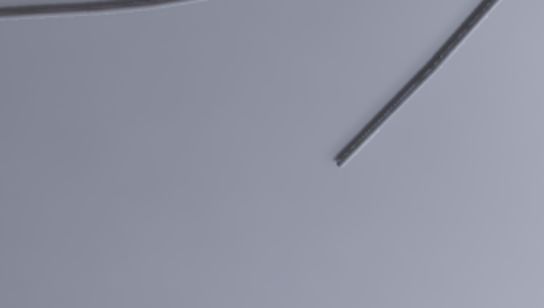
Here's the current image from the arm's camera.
<question>In this image, which is closer: the spot at pixel x=496, y=9 or the spot at pixel x=421, y=183?</question>
<answer>The spot at pixel x=496, y=9</answer>
<question>In this image, which is closer: the spot at pixel x=480, y=14 or the spot at pixel x=9, y=289?</question>
<answer>The spot at pixel x=480, y=14</answer>
<question>In this image, which is closer: the spot at pixel x=150, y=294 or the spot at pixel x=192, y=157?</question>
<answer>The spot at pixel x=192, y=157</answer>
<question>please estimate depth for the spot at pixel x=390, y=246</question>
<answer>Approx. 481 millimetres</answer>
